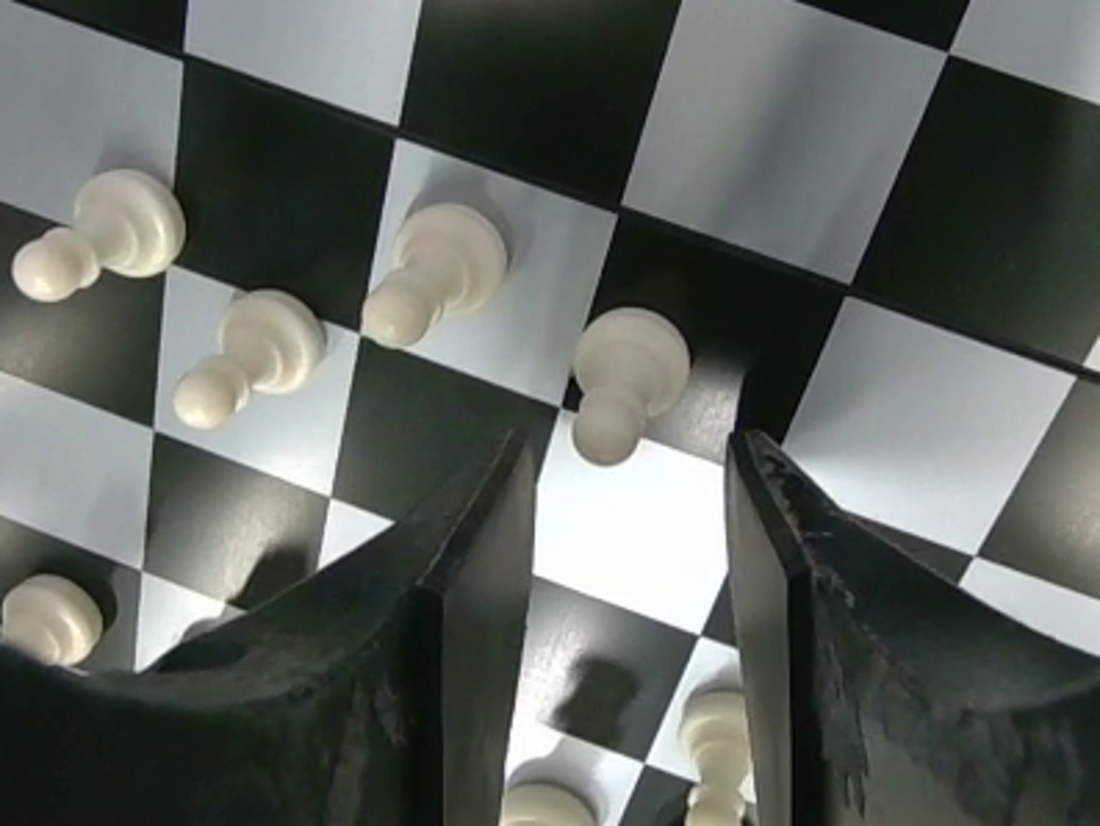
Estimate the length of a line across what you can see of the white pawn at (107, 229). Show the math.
Actual span ≈ 2.2 cm
Opposite edges: (15, 255), (178, 210)
Span in the image = √((178 - 15)² + (255 - 210)²) = 169 px
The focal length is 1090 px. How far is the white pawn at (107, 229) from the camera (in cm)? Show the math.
Depth = focal length · actual span / span in the image = 1090 · 2.2 / 169 = 14.2 cm
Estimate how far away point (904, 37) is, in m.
0.13
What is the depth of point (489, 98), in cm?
14.0
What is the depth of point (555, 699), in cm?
18.4
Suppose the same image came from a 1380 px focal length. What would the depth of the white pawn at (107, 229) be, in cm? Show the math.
Depth = focal length · actual span / span in the image = 1380 · 2.2 / 169 = 18.0 cm
